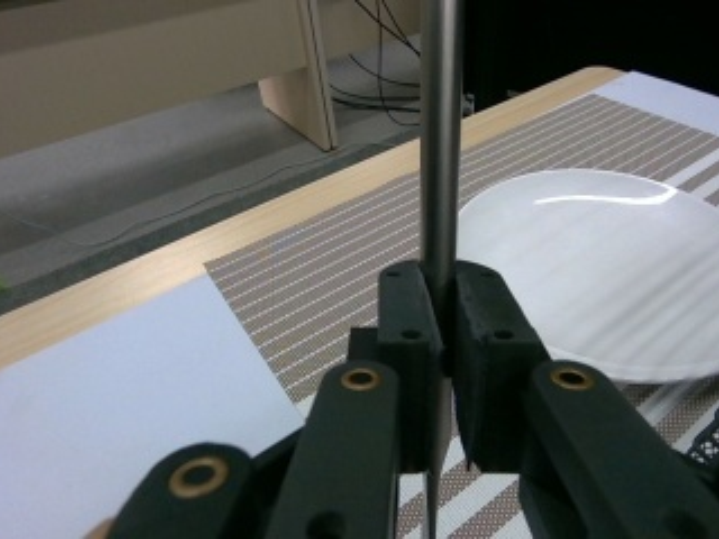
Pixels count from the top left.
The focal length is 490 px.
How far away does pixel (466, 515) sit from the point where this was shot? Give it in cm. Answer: 21.5cm
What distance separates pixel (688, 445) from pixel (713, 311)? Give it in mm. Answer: 93mm
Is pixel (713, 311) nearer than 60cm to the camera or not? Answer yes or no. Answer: yes
